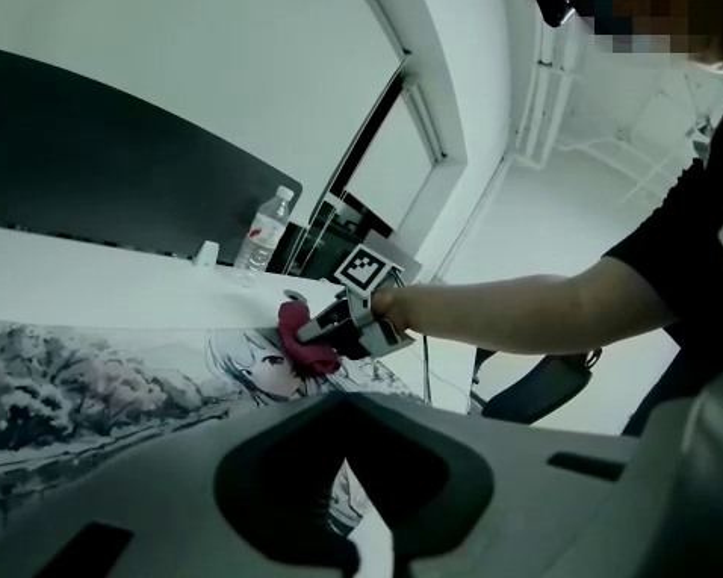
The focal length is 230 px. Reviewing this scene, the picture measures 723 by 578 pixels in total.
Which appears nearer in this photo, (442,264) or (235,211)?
(235,211)

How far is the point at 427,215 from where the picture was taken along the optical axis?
59.83 inches

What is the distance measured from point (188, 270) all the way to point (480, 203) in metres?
2.777

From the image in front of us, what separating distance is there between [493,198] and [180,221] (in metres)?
2.931

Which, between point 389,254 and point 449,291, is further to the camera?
point 389,254

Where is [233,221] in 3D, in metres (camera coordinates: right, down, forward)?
(-0.267, -0.142, 0.427)

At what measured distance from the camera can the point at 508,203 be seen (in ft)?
7.615

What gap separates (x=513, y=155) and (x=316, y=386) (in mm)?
3168

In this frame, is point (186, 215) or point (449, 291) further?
point (186, 215)

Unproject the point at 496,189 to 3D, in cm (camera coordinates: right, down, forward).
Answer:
(158.9, -114.2, 235.0)

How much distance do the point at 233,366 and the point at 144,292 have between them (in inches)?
7.15

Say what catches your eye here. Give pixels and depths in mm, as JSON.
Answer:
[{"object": "cloth", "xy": [298, 338], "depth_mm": 358}]

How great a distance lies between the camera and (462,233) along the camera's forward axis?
8.013ft

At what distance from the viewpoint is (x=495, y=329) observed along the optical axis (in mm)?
263

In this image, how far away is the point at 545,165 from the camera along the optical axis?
6.952 ft

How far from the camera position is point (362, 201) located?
113.8 centimetres

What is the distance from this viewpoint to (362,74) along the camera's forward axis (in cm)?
63.3

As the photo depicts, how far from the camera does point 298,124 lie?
23.41 inches
